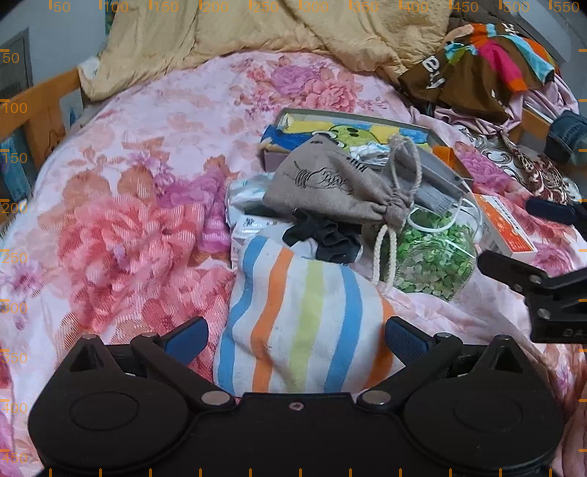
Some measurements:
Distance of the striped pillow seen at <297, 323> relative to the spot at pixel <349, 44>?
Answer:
Close to 76.8 centimetres.
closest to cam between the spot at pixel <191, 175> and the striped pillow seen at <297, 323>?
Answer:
The striped pillow seen at <297, 323> is closer to the camera.
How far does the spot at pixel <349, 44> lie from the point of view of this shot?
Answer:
Roughly 58.8 centimetres.
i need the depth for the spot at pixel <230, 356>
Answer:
Maybe 16.1 centimetres.
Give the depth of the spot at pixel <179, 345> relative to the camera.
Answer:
The camera is 10.7 centimetres from the spot at pixel <179, 345>.
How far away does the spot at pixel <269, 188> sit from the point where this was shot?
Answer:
26.7 centimetres or so.
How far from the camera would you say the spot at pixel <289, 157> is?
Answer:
Depth: 27.3 centimetres.
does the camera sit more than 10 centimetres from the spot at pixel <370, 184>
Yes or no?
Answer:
yes
